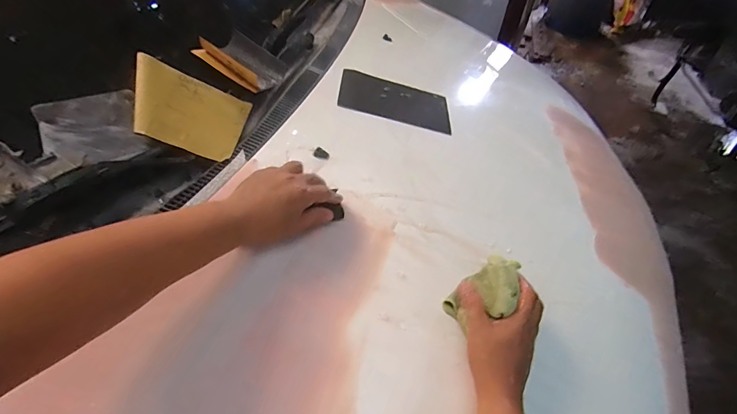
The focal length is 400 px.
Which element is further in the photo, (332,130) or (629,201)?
(629,201)

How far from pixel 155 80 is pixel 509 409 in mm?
639

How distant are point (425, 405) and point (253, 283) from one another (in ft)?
0.773

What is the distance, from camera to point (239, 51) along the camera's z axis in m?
0.746

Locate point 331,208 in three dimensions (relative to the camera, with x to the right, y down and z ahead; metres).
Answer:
(-0.051, 0.002, 0.539)

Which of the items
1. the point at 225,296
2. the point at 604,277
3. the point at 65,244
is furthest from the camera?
the point at 604,277

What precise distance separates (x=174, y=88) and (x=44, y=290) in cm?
42.3

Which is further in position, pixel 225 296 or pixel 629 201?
pixel 629 201

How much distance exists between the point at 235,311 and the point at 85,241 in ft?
0.566

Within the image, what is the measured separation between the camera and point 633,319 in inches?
24.44

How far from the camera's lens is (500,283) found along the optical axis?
46.6 cm

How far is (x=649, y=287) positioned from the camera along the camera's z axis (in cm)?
70.7

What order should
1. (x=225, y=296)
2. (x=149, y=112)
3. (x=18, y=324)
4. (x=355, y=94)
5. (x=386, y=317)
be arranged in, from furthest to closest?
(x=355, y=94) > (x=149, y=112) > (x=386, y=317) > (x=225, y=296) > (x=18, y=324)

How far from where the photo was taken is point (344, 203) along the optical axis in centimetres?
56.9

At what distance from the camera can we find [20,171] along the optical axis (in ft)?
1.508

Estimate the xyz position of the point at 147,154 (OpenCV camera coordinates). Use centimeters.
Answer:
(-31.1, -7.4, 55.7)

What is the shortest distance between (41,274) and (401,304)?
36.1 cm

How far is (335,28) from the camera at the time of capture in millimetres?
990

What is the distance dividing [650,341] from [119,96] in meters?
0.890

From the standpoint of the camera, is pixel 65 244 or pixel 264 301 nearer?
pixel 65 244

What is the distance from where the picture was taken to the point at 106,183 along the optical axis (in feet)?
1.639

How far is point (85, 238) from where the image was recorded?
0.994 ft

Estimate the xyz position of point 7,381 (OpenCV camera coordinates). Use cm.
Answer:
(-22.8, 11.0, 25.0)
